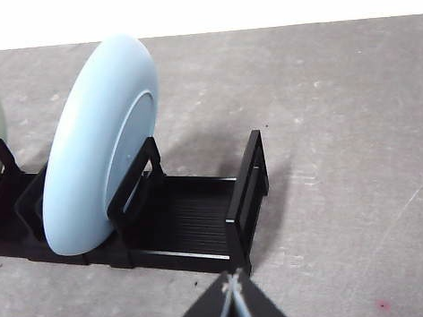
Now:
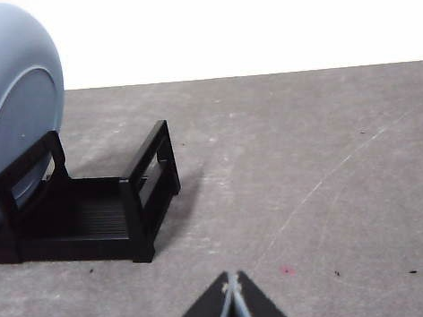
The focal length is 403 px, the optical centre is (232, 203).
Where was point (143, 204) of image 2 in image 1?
[243, 226]
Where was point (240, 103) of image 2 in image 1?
[325, 66]
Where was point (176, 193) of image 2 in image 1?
[266, 194]
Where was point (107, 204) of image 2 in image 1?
[201, 205]
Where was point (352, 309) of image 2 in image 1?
out of view
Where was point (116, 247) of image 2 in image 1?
[217, 264]
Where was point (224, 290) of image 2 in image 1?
on the gripper
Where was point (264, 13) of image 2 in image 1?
out of view
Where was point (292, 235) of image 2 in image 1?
[387, 261]
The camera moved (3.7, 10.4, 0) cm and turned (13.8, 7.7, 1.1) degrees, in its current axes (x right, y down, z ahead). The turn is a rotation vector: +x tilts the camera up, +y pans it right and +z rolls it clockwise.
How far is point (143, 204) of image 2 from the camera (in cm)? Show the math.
Match in image 1: (243, 226)
Lens distortion: small
Corrected for the turn = (243, 226) rotated by (-13.8, -7.7, -1.1) degrees = (189, 328)
Parallax in y = 328 − 204 = 124 px
Pixels from centre = 328 − 203 = 125 px
Depth = (focal length × move down − pixels from centre × move ahead) ÷ parallax = (403 × 10.4 − 125 × 0) ÷ 124 = (4191.2 − 0) ÷ 124 = 4191.2 ÷ 124 = 33.8 cm
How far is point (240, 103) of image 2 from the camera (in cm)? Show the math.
Match in image 1: (325, 66)
Lens distortion: small
Corrected for the turn = (325, 66) rotated by (-13.8, -7.7, -1.1) degrees = (264, 169)
Parallax in y = 169 − 103 = 66 px
Pixels from centre = 169 − 203 = -34 px
Depth = (focal length × move down − pixels from centre × move ahead) ÷ parallax = (403 × 10.4 − (-34) × 0) ÷ 66 = (4191.2 − 0) ÷ 66 = 4191.2 ÷ 66 = 63.5 cm
